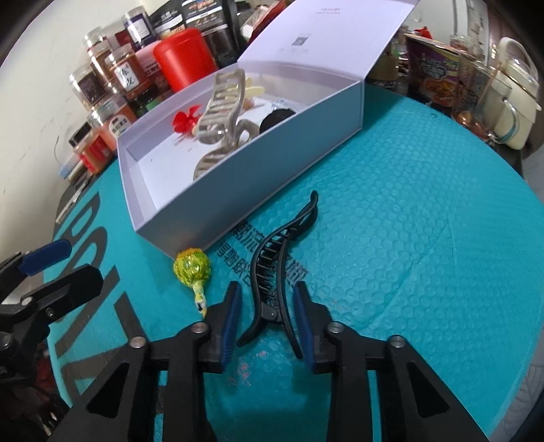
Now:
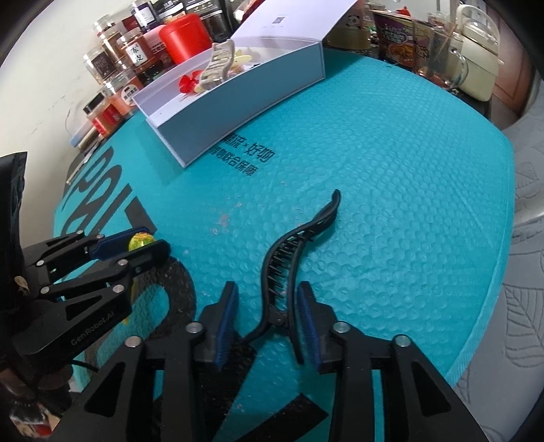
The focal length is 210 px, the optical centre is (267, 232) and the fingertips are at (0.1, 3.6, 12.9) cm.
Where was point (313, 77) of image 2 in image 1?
[349, 130]
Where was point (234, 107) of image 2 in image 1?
[247, 186]
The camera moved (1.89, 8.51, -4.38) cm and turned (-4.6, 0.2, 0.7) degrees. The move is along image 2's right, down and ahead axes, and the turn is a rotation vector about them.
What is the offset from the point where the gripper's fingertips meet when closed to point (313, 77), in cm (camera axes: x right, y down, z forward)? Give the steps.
In image 1: (349, 130)
Lens distortion: noticeable, but triangulation still works here
With the camera's turn undone = (349, 130) rotated by (4.6, -0.2, -0.7) degrees = (350, 107)
Parallax in x = 350 - 313 = 37 px
Pixels from centre = 350 - 267 = 83 px
Depth = (focal length * move right - pixels from centre * move ahead) / parallax = (210 * 1.89 - 83 * (-4.38)) / 37 = (396.9 - (-363.54)) / 37 = 760.44 / 37 = 20.6 cm
Right of the camera: about 5.8 cm
Down from the camera: about -19.4 cm
From the fingertips = (right, down, depth) - fingertips = (5.8, -19.4, 20.6) - (0.1, 3.6, 12.9) = (5.7, -23.0, 7.7) cm
Between the fingers? no
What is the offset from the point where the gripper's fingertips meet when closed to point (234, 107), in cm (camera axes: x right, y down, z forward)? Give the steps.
In image 1: (247, 186)
Lens distortion: too large to triangulate
Estimated depth: about 18.5 cm
Right of the camera: about -3.4 cm
Down from the camera: about -12.7 cm
From the fingertips = (right, down, depth) - fingertips = (-3.4, -12.7, 18.5) - (0.1, 3.6, 12.9) = (-3.5, -16.3, 5.6) cm
Between the fingers? no
